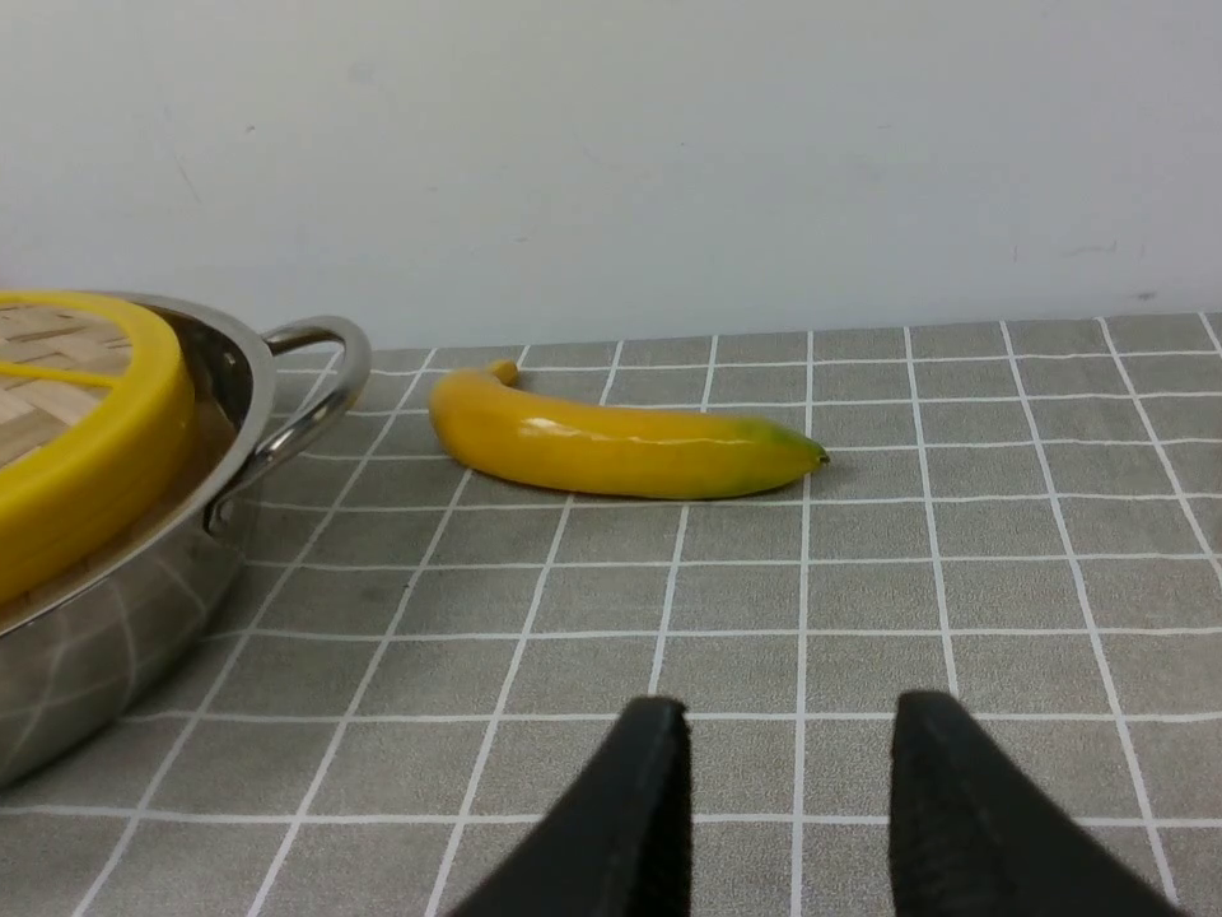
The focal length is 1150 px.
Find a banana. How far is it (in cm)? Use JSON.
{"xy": [551, 443], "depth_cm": 45.6}
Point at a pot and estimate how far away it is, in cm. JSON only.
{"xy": [31, 679], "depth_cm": 30.3}
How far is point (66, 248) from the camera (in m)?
0.59
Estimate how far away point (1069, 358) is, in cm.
55.0
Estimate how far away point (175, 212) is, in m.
0.57
